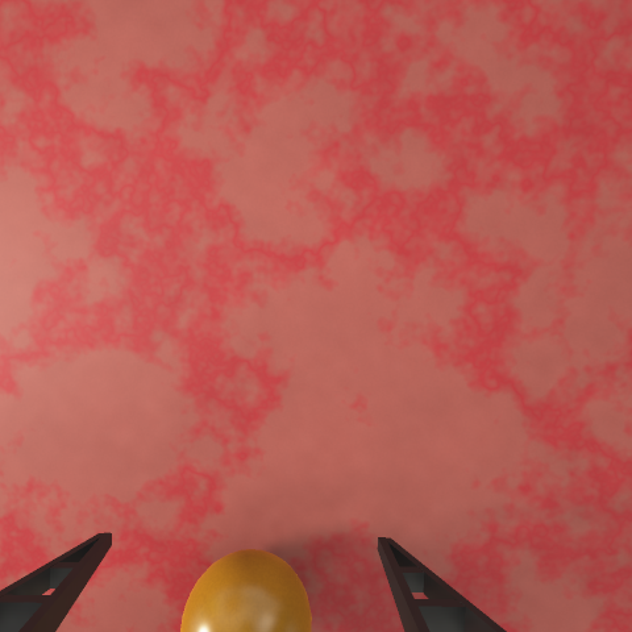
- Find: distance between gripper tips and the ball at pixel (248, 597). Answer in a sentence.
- The Euclidean distance from the gripper fingertips to the ball at pixel (248, 597) is 1.5cm.
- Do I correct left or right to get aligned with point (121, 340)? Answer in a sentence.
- With the gripper as reference, point (121, 340) sits to the left.
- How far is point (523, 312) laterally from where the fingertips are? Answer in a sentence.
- In the left-right direction, point (523, 312) is displaced from the claw by 9.3cm right.
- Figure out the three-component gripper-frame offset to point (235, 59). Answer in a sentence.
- Measured from the fingertips in the gripper frame, point (235, 59) lies 0.4cm left, 15.9cm up and 1.1cm forward.
